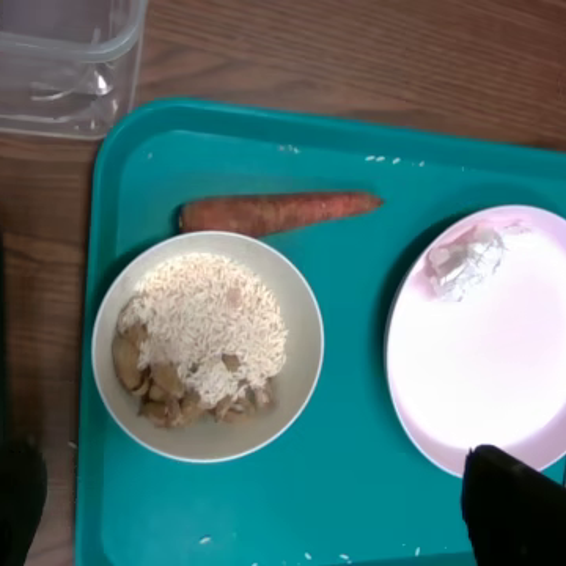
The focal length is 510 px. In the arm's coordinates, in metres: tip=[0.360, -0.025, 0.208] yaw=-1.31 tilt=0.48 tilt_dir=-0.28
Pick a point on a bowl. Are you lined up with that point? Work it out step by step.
Bowl: pixel (208, 442)
Where the gripper would land: (162, 326)
Offset right in the image ≈ 0.023 m
Offset up in the image ≈ -0.060 m
Image right, in the arm's axes = (cos(yaw), sin(yaw)) = (cos(-1.31), sin(-1.31)) = (0.258, -0.966)
Image up, in the arm's axes = (-sin(yaw), cos(yaw)) = (0.966, 0.258)
Move = offset right × image right + offset up × image up = 0.023 × (0.258, -0.966) + (-0.060) × (0.966, 0.258) = (-0.052, -0.038) m
New position = tip + move = (0.360, -0.025) + (-0.052, -0.038) = (0.308, -0.063) m
Length of the move = √((-0.052)² + (-0.038)²) = 0.064 m
Lined up (within 0.02 m)? 0.064 ≥ 0.02, so no
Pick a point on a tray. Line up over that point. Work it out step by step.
Tray: pixel (337, 496)
Where the gripper would land: (162, 326)
Offset right in the image ≈ 0.117 m
Offset up in the image ≈ -0.118 m
Image right, in the arm's axes = (cos(yaw), sin(yaw)) = (cos(-1.31), sin(-1.31)) = (0.258, -0.966)
Image up, in the arm's axes = (-sin(yaw), cos(yaw)) = (0.966, 0.258)
Move = offset right × image right + offset up × image up = 0.117 × (0.258, -0.966) + (-0.118) × (0.966, 0.258) = (-0.084, -0.143) m
New position = tip + move = (0.360, -0.025) + (-0.084, -0.143) = (0.276, -0.168) m
Length of the move = √((-0.084)² + (-0.143)²) = 0.166 m
Lined up before the move (within 0.02 m)? 0.166 ≥ 0.02, so no
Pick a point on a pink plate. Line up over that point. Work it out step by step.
Pink plate: pixel (500, 359)
Where the gripper would land: (162, 326)
Offset right in the image ≈ 0.236 m
Offset up in the image ≈ -0.030 m
Image right, in the arm's axes = (cos(yaw), sin(yaw)) = (cos(-1.31), sin(-1.31)) = (0.258, -0.966)
Image up, in the arm's axes = (-sin(yaw), cos(yaw)) = (0.966, 0.258)
Move = offset right × image right + offset up × image up = 0.236 × (0.258, -0.966) + (-0.030) × (0.966, 0.258) = (0.032, -0.236) m
New position = tip + move = (0.360, -0.025) + (0.032, -0.236) = (0.392, -0.261) m
Length of the move = √(0.032² + (-0.236)²) = 0.238 m
Lined up before the move (within 0.02 m)? 0.238 ≥ 0.02, so no
